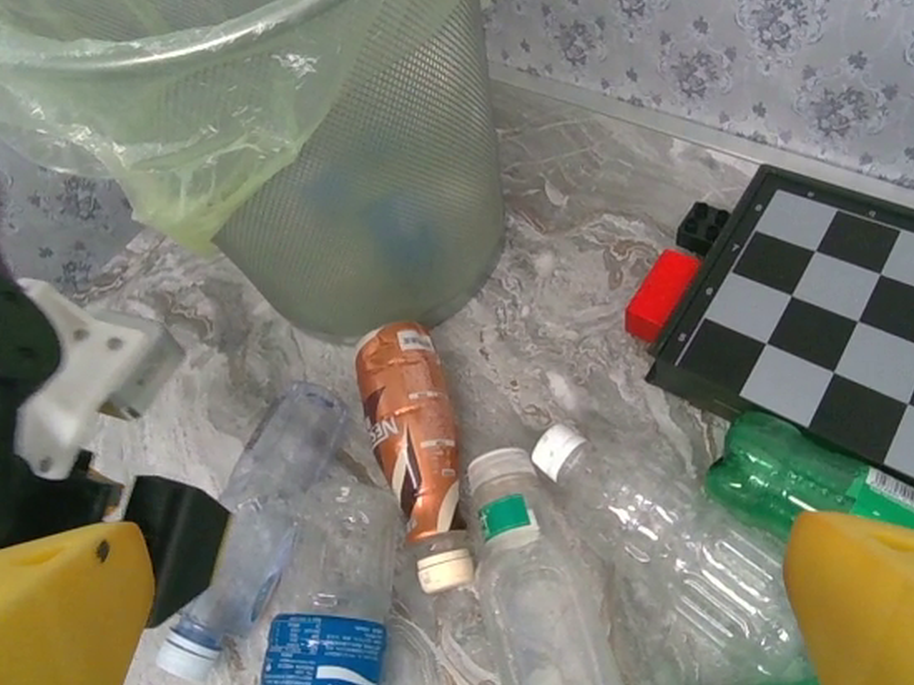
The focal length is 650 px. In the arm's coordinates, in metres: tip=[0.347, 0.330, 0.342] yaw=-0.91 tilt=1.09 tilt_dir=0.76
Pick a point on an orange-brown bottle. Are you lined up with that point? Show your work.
Orange-brown bottle: pixel (411, 428)
Going straight down, the gripper lands: below the picture
Error right in the picture ≈ -0.083 m
Error up in the picture ≈ 0.148 m
Picture right, in the arm's axes = (cos(yaw), sin(yaw)) = (cos(-0.91), sin(-0.91)) = (0.614, -0.790)
Picture up, in the arm's axes = (-sin(yaw), cos(yaw)) = (0.790, 0.614)
Move = error right × picture right + error up × picture up = -0.083 × (0.614, -0.790) + 0.148 × (0.790, 0.614) = (0.066, 0.156) m
Goal = tip + move = (0.347, 0.330) + (0.066, 0.156) = (0.413, 0.486) m
Distance to move = √(0.066² + 0.156²) = 0.169 m
Lined up (within 0.02 m)? 0.169 ≥ 0.02, so no
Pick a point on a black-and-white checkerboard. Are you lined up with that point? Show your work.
Black-and-white checkerboard: pixel (858, 321)
Going straight down, the gripper lands: below the picture
Error right in the picture ≈ 0.192 m
Error up in the picture ≈ 0.194 m
Picture right, in the arm's axes = (cos(yaw), sin(yaw)) = (cos(-0.91), sin(-0.91)) = (0.614, -0.790)
Picture up, in the arm's axes = (-sin(yaw), cos(yaw)) = (0.790, 0.614)
Move = error right × picture right + error up × picture up = 0.192 × (0.614, -0.790) + 0.194 × (0.790, 0.614) = (0.271, -0.033) m
Goal = tip + move = (0.347, 0.330) + (0.271, -0.033) = (0.618, 0.297) m
Distance to move = √(0.271² + (-0.033)²) = 0.273 m
Lined up (within 0.02 m)? 0.273 ≥ 0.02, so no
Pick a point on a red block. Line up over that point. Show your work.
Red block: pixel (662, 291)
Going straight down, the gripper lands: below the picture
Error right in the picture ≈ 0.084 m
Error up in the picture ≈ 0.240 m
Picture right, in the arm's axes = (cos(yaw), sin(yaw)) = (cos(-0.91), sin(-0.91)) = (0.614, -0.790)
Picture up, in the arm's axes = (-sin(yaw), cos(yaw)) = (0.790, 0.614)
Move = error right × picture right + error up × picture up = 0.084 × (0.614, -0.790) + 0.240 × (0.790, 0.614) = (0.241, 0.081) m
Goal = tip + move = (0.347, 0.330) + (0.241, 0.081) = (0.588, 0.411) m
Distance to move = √(0.241² + 0.081²) = 0.254 m
Lined up to begin with (within 0.02 m)? 0.254 ≥ 0.02, so no
